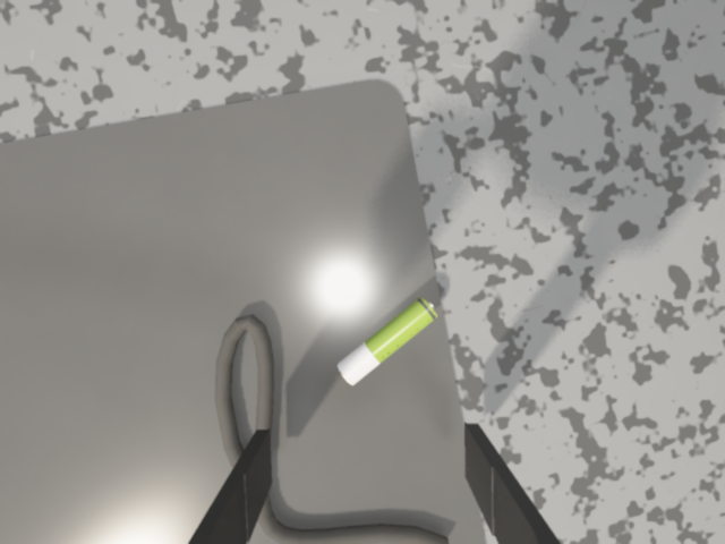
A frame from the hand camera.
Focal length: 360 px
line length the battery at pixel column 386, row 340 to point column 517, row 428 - 7.3 cm.
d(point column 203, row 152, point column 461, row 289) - 12.0 cm.
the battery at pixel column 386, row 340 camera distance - 14.0 cm.
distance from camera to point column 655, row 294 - 15.7 cm.
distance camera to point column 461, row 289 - 15.2 cm.
